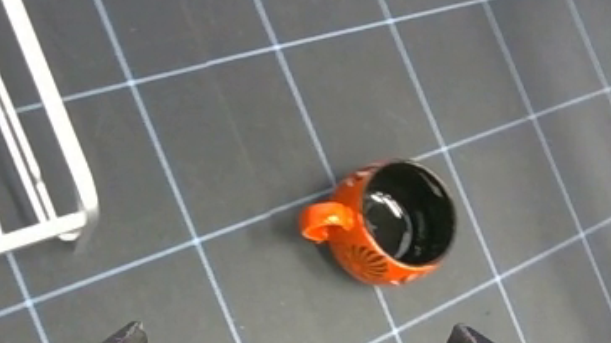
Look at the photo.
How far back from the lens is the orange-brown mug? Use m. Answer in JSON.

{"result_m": 0.453}

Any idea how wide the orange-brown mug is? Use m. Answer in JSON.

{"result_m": 0.086}

